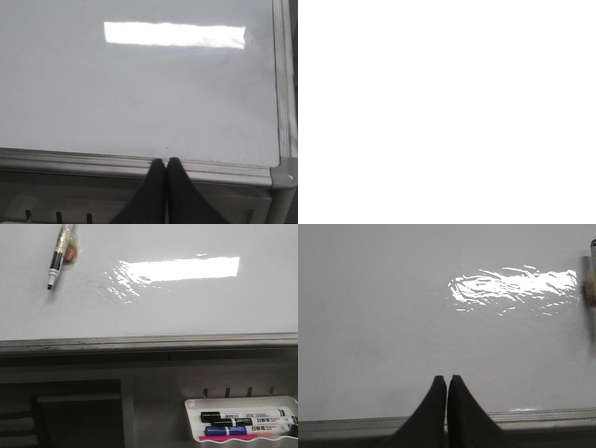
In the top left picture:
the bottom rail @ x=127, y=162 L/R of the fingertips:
left
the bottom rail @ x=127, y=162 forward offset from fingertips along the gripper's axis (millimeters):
131
